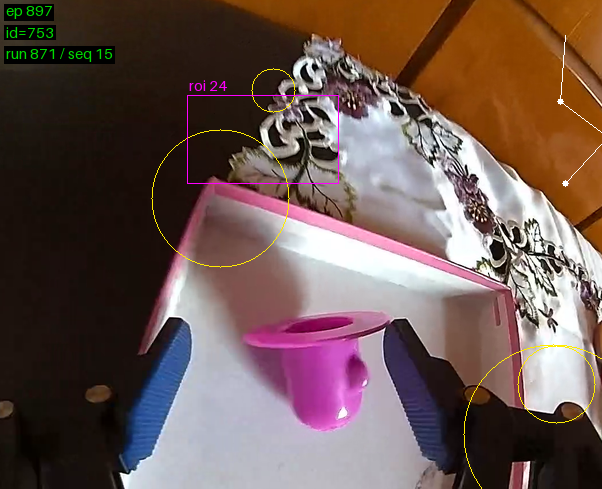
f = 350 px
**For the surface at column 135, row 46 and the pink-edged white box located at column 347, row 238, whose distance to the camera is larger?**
The surface at column 135, row 46.

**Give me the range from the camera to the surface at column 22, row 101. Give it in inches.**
6 in.

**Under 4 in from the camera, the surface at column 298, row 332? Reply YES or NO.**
NO.

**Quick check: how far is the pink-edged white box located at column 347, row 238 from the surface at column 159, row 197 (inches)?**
4 in.

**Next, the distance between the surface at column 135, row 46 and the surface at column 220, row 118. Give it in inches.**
4 in.

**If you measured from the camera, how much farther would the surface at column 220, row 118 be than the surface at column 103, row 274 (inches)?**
3 in.

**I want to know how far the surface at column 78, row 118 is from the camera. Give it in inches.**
7 in.

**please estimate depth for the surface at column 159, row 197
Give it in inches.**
7 in.

